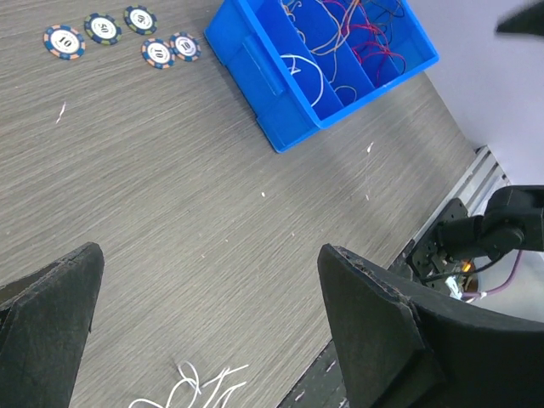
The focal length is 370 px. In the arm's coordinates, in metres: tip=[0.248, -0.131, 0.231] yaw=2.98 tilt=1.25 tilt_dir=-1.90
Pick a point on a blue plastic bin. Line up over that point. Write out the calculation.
Blue plastic bin: pixel (253, 36)
Where the gripper would land: (108, 296)
Gap right in the picture ≈ 0.117 m
Gap up in the picture ≈ 0.289 m
Picture right, in the arm's axes = (cos(yaw), sin(yaw)) = (cos(2.98), sin(2.98)) = (-0.987, 0.161)
Picture up, in the arm's axes = (-sin(yaw), cos(yaw)) = (-0.161, -0.987)
Move = gap right × picture right + gap up × picture up = 0.117 × (-0.987, 0.161) + 0.289 × (-0.161, -0.987) = (-0.162, -0.266) m
Target = tip + move = (0.248, -0.131) + (-0.162, -0.266) = (0.086, -0.397) m
Length of the move = √((-0.162)² + (-0.266)²) = 0.311 m
Already lined up (within 0.02 m)? 0.311 ≥ 0.02, so no
